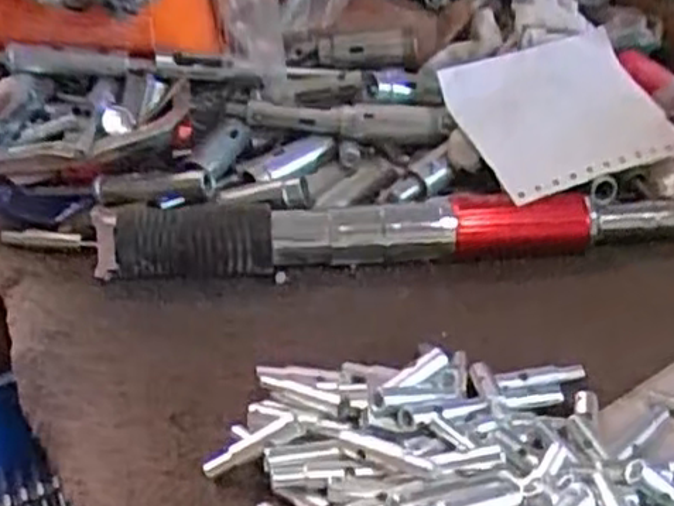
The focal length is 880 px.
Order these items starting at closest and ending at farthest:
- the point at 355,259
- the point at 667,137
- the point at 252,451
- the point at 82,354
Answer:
the point at 252,451 → the point at 82,354 → the point at 355,259 → the point at 667,137

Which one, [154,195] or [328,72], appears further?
[328,72]

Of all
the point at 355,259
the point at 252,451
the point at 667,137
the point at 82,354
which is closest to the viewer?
the point at 252,451

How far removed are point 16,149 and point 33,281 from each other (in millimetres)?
101

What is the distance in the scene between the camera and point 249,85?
2.016 feet

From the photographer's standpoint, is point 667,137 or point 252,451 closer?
point 252,451

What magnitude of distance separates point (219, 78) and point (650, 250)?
308mm

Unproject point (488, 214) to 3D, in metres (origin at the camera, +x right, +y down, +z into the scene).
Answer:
(0.090, -0.023, 0.520)

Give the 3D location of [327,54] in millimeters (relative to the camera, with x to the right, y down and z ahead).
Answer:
(-7, -141, 632)

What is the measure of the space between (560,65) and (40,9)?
0.35 m

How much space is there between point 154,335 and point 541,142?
0.31 meters

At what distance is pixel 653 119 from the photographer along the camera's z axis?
0.59 m

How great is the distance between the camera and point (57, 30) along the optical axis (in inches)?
23.50

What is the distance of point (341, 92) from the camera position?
24.65 inches

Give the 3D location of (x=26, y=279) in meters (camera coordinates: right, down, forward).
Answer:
(-0.182, 0.015, 0.523)

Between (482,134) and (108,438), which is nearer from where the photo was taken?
(108,438)

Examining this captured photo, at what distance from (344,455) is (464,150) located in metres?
0.24

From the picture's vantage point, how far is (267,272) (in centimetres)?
52.7

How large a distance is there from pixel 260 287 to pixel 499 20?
319mm

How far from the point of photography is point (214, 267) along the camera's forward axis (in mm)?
526

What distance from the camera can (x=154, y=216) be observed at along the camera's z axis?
0.54 metres

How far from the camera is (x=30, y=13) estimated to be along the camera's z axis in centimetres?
59.5

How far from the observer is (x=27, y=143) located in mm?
575
